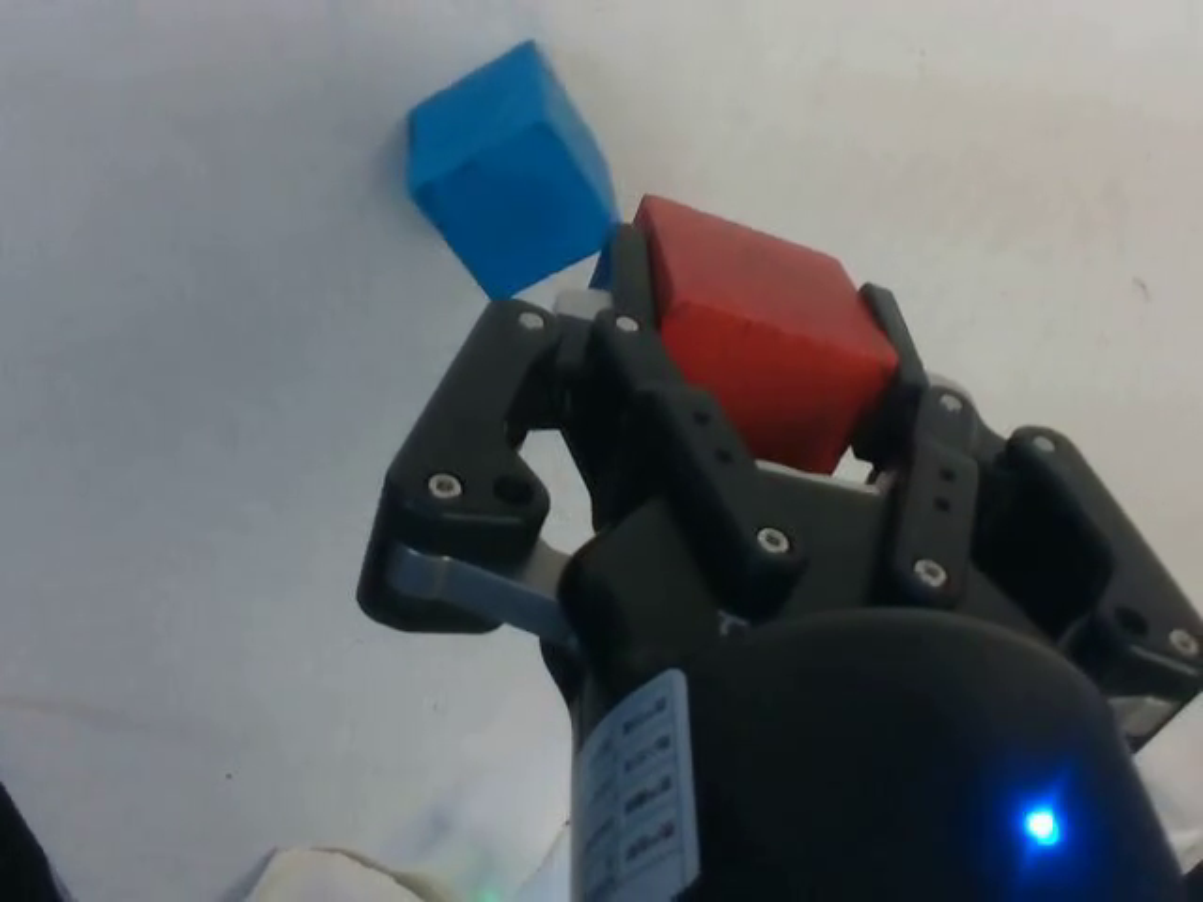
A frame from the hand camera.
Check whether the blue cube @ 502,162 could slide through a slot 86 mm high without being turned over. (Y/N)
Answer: Y.
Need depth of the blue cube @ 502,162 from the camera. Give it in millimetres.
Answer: 336 mm.
